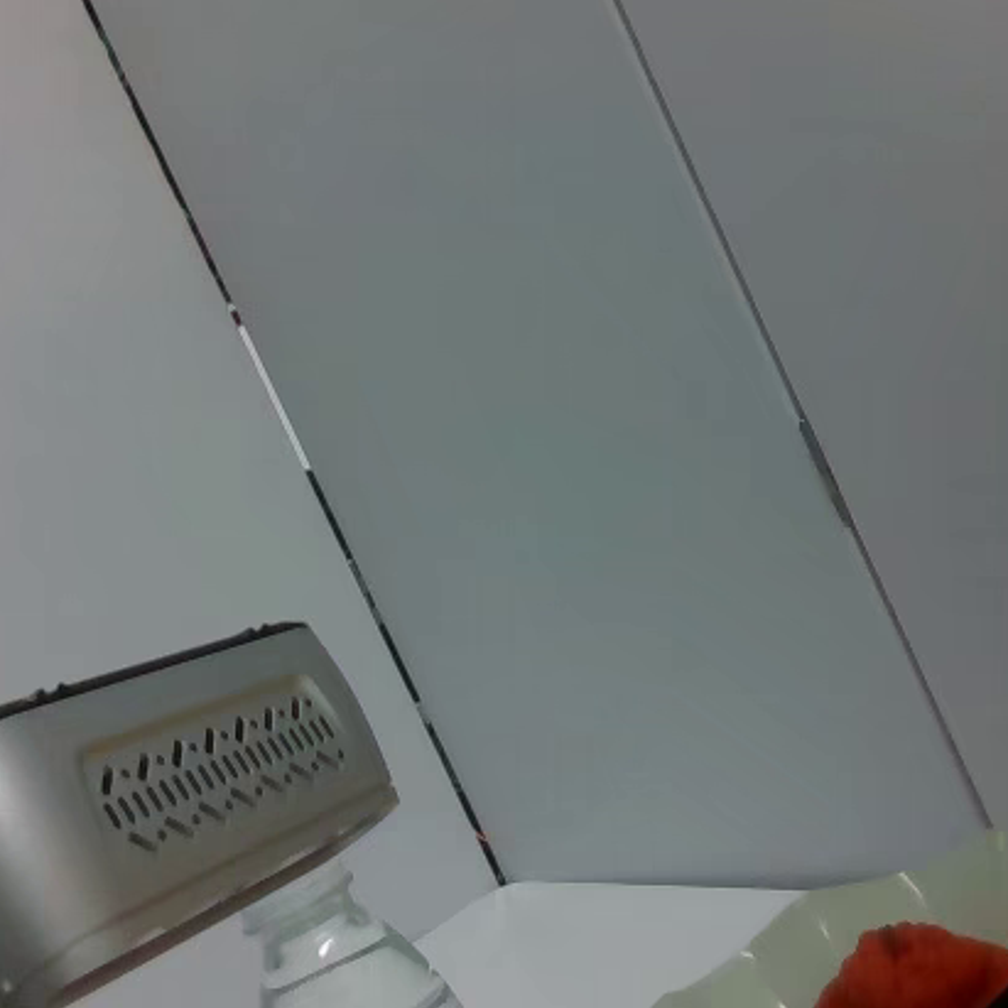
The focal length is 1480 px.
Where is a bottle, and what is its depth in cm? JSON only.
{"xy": [356, 999], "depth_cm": 41.4}
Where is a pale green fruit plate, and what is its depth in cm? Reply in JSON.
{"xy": [1006, 879], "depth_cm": 51.4}
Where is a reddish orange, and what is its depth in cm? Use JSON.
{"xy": [908, 999], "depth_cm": 43.6}
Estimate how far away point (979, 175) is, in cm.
50.5
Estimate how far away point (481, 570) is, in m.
0.838
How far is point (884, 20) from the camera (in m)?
0.510
